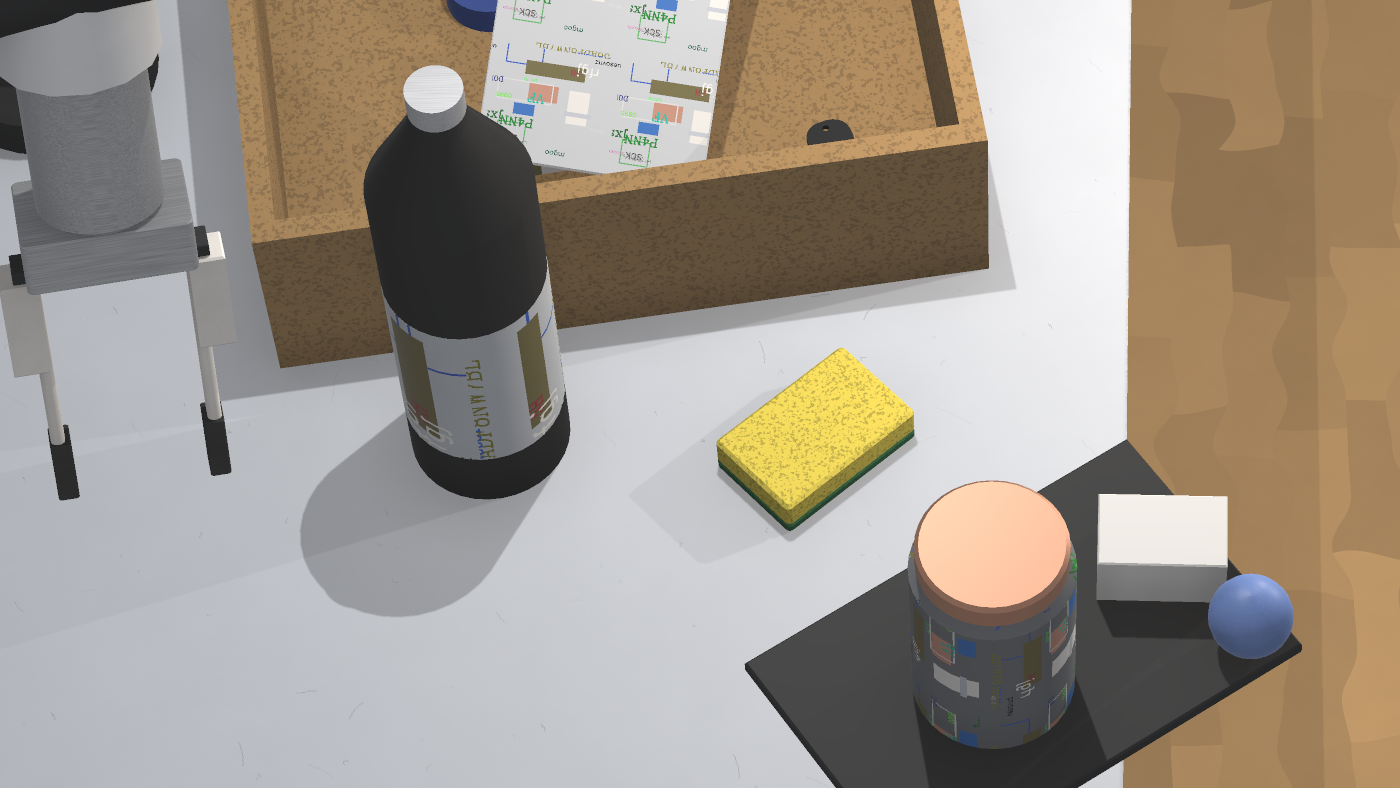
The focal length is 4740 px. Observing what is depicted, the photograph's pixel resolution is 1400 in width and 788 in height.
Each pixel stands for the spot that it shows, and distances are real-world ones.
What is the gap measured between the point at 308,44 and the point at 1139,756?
948 mm

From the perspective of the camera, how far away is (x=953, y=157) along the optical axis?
8.422ft

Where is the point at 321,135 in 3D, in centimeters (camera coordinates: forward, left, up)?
(273.2, 21.8, 14.9)

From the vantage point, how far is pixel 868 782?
7.224 ft

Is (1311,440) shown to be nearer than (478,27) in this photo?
No

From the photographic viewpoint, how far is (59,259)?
2.053 m

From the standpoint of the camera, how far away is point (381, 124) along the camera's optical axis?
273.4cm

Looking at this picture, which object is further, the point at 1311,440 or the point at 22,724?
the point at 1311,440

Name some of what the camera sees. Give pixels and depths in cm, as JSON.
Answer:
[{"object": "jar", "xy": [992, 614], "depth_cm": 210.7}, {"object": "sponge", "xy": [815, 438], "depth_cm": 257.2}]

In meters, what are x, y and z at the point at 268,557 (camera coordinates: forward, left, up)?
(2.578, 0.234, -0.089)

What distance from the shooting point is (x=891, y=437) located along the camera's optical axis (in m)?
2.578

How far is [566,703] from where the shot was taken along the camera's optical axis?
2517 millimetres

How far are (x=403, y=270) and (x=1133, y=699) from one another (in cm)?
45.8

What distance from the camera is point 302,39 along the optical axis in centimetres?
277.2

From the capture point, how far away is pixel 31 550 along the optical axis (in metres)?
2.589

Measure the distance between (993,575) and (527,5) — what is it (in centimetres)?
64.0

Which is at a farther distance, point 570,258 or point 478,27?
point 478,27

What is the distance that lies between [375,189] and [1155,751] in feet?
3.806
